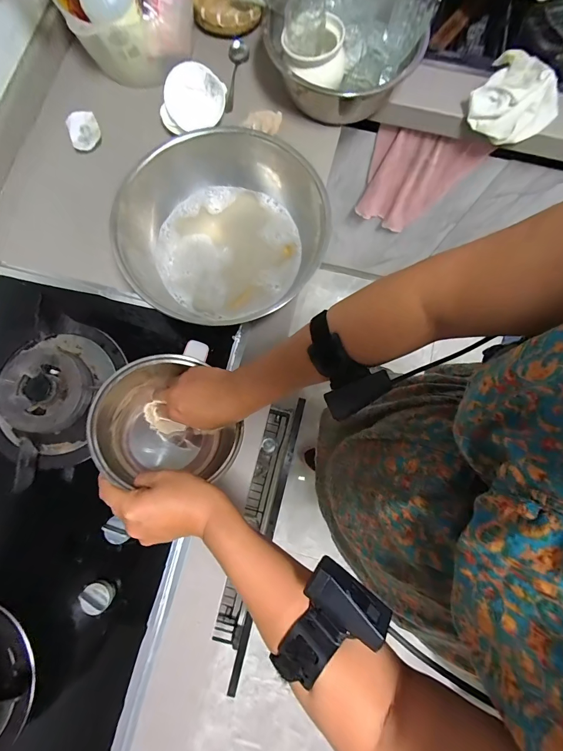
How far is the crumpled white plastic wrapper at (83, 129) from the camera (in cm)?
63.1
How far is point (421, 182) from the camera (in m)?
0.83
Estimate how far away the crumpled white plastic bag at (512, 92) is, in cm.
62.6
